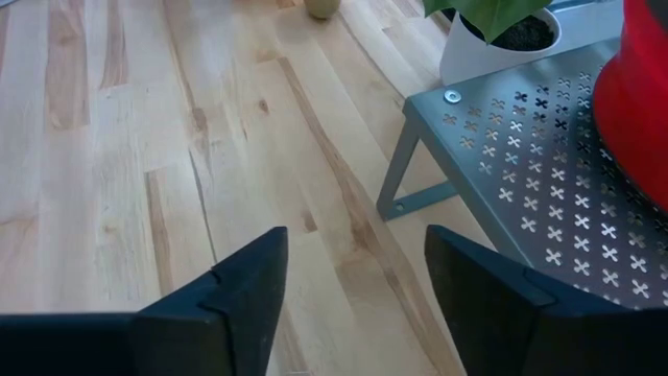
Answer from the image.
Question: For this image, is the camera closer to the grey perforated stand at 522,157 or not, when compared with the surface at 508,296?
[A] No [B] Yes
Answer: A

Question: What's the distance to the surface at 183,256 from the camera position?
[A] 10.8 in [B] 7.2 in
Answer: A

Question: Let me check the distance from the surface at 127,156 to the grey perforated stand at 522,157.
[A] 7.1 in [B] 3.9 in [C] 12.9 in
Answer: C

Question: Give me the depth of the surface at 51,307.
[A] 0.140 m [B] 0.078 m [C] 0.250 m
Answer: C

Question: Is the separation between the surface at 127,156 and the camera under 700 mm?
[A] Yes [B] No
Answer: A

